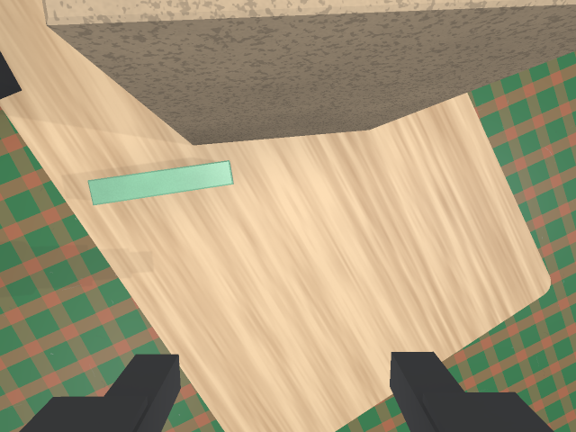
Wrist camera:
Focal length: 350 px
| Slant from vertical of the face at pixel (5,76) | 0 degrees |
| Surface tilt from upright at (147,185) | 90 degrees |
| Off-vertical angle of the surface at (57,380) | 90 degrees |
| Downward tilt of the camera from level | 80 degrees |
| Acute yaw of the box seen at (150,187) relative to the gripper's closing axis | 8 degrees |
